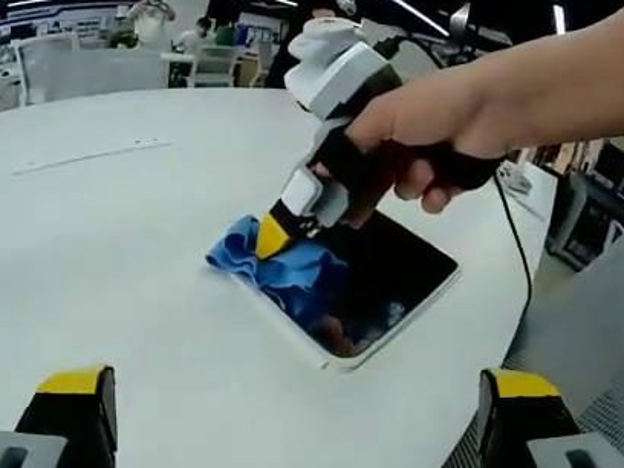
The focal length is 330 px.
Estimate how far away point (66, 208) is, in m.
0.347
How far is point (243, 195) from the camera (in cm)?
44.0
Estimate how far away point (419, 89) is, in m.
0.169
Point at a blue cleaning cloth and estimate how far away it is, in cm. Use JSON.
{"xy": [305, 274], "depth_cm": 25.3}
